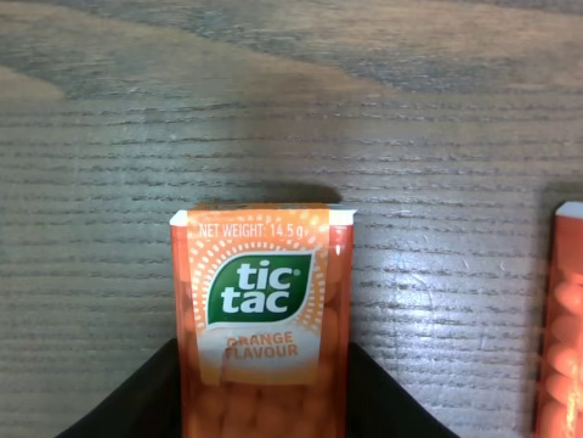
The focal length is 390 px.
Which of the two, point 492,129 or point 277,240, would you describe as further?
point 492,129

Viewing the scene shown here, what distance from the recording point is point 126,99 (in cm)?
9.3

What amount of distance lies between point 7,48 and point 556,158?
13.6 centimetres

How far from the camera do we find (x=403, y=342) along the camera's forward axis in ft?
0.334

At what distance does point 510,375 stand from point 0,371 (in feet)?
0.436

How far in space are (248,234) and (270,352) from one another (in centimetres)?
2.4

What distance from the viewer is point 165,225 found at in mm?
96

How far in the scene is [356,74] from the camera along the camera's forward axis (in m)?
0.095

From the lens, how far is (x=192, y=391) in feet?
0.259

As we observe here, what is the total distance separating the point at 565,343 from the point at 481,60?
2.68 inches

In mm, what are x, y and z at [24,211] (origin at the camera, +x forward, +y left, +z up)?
(94, 68, 2)

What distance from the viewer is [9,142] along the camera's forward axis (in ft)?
0.303

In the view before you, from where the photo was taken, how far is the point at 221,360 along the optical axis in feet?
0.258

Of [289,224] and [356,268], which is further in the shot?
[356,268]

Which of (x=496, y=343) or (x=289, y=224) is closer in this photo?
(x=289, y=224)

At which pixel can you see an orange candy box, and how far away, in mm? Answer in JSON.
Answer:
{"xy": [262, 303], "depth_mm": 78}

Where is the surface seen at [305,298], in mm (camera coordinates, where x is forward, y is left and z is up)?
(79, -3, -16)

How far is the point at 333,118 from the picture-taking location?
0.314ft
